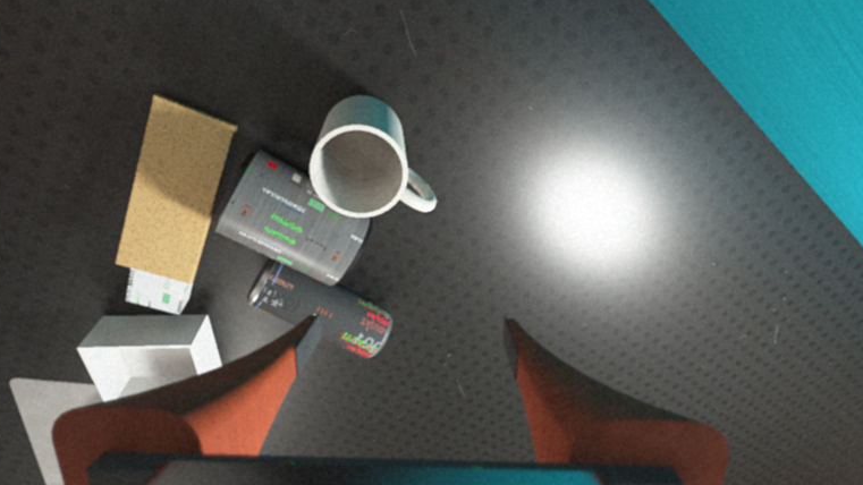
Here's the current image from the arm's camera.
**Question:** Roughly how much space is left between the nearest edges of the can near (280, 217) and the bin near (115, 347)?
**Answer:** 131 mm

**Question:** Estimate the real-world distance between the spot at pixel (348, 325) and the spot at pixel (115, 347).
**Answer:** 220 mm

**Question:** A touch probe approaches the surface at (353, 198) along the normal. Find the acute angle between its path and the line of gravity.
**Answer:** 90°

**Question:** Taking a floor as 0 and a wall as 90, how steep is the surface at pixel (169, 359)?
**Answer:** 0°

